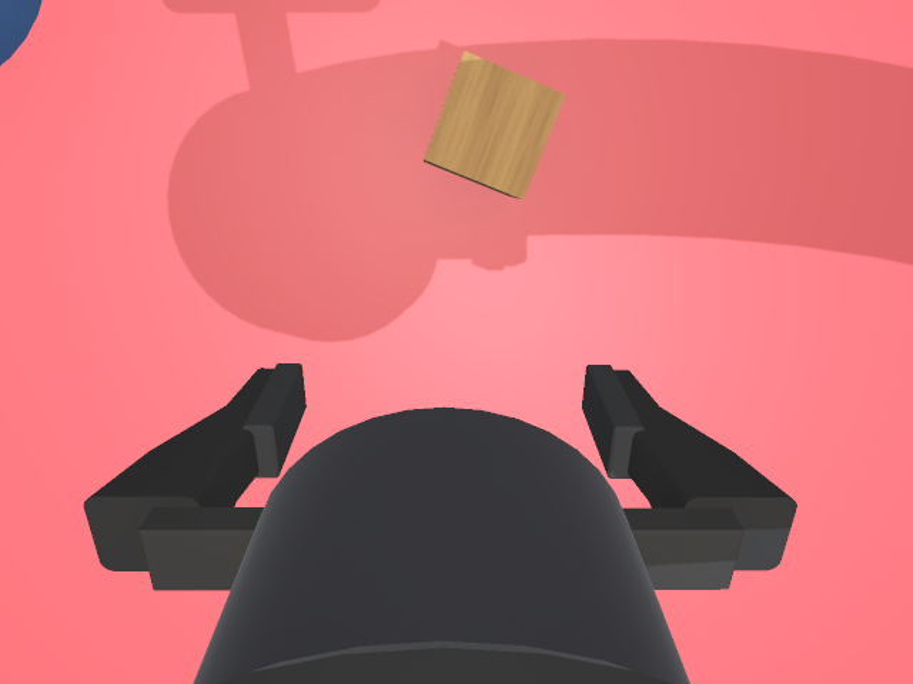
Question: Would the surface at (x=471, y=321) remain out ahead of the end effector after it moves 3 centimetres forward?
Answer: yep

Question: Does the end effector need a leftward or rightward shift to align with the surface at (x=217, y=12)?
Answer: Easy: left.

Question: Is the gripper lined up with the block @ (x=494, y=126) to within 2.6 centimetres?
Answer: nope

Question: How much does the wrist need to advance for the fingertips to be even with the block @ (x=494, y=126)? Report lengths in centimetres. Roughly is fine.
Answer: Looks like 6 centimetres.

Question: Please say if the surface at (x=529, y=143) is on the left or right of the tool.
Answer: Looks like right.

